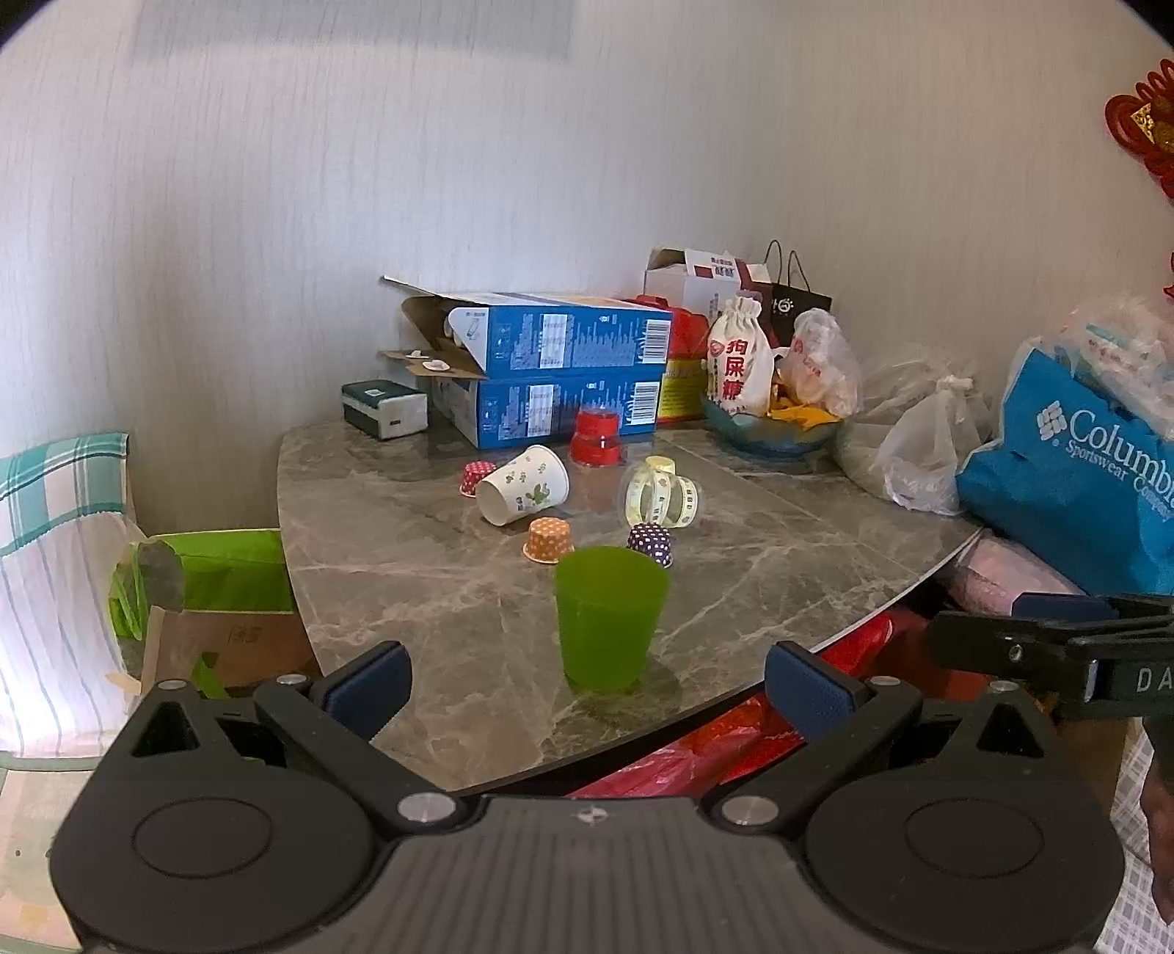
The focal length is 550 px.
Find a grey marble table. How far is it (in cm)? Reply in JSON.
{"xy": [771, 588], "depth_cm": 48.0}
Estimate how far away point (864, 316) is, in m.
1.020
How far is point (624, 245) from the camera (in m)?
0.976
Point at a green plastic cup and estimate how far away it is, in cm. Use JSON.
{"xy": [611, 618], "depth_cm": 31.8}
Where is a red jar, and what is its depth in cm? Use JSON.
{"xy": [596, 437], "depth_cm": 69.6}
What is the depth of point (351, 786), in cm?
6.1
